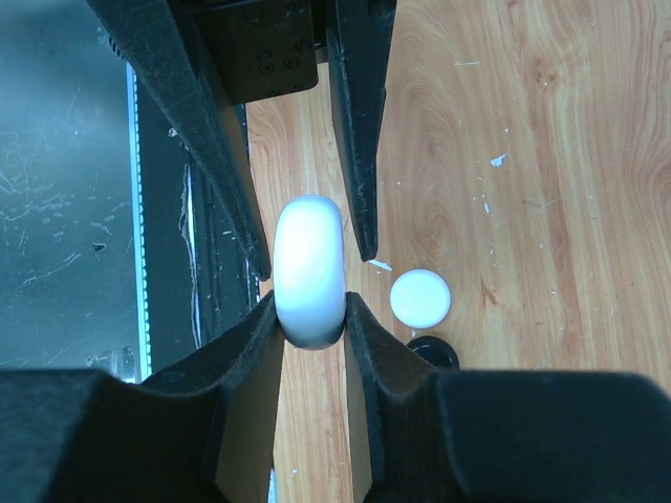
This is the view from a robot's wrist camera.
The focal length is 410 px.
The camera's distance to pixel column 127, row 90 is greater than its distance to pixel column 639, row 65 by 0.091 meters.
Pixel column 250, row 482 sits 0.082 meters from the camera.
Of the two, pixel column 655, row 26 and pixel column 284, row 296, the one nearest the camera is pixel column 284, row 296.
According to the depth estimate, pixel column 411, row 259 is 0.359 meters from the camera.
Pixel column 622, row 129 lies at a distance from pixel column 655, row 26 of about 0.089 meters.
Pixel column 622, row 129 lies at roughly 0.334 meters from the camera.
